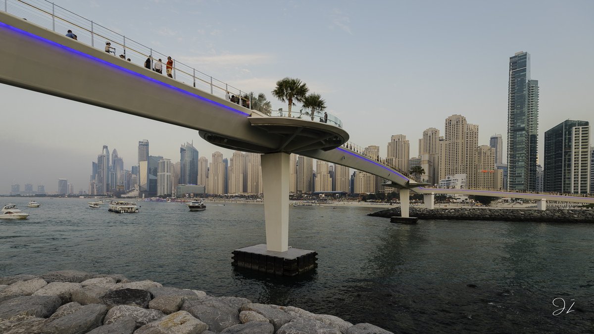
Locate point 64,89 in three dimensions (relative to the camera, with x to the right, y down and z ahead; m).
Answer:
(-8.12, -2.69, 10.62)

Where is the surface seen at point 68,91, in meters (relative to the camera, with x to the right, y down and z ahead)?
(-8.07, -2.67, 10.73)

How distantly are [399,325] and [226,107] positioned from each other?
45.6ft

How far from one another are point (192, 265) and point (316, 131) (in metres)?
15.0

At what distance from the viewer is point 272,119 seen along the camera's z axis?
1850 centimetres

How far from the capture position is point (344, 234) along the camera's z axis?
4588cm

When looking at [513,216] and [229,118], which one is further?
[513,216]

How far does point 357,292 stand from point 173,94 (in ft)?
48.3

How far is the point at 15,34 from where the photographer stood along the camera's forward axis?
939 centimetres

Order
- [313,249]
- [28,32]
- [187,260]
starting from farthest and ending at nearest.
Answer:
[313,249] > [187,260] > [28,32]

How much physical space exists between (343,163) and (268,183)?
13.7 metres

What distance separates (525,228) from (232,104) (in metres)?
63.3

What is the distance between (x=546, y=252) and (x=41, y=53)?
43556 mm

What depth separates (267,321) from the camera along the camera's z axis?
31.7 feet

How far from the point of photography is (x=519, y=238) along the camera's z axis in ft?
144

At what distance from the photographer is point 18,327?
8203 mm

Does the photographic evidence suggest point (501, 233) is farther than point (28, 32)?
Yes

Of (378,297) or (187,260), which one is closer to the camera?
(378,297)

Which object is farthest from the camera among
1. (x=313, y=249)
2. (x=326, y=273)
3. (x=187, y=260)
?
(x=313, y=249)

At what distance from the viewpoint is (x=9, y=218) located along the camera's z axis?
218 ft

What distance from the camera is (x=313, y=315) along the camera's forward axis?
37.7 feet

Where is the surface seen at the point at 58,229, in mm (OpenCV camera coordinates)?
(-40590, 10622, 51875)

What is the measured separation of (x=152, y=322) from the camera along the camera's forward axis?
862 centimetres
